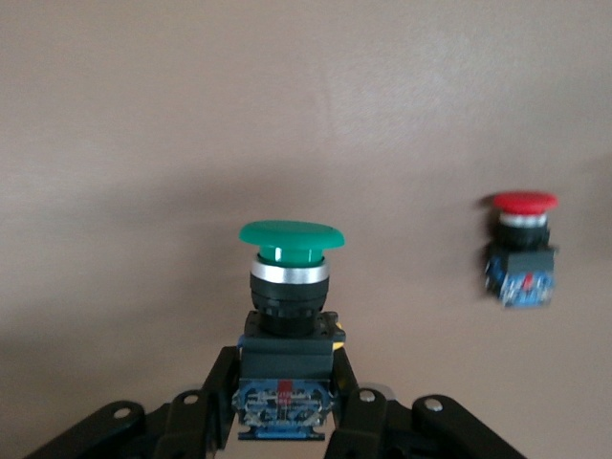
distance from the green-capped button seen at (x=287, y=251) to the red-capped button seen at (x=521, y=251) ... 19 centimetres.
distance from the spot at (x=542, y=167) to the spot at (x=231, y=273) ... 24 centimetres.
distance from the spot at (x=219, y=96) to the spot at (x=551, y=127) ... 23 centimetres.
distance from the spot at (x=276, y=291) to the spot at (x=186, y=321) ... 18 centimetres.
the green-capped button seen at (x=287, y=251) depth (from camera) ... 13 centimetres.
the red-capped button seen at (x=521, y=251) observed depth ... 25 centimetres.
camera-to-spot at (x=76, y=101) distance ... 25 centimetres.
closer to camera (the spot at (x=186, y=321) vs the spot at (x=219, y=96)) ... The spot at (x=219, y=96).
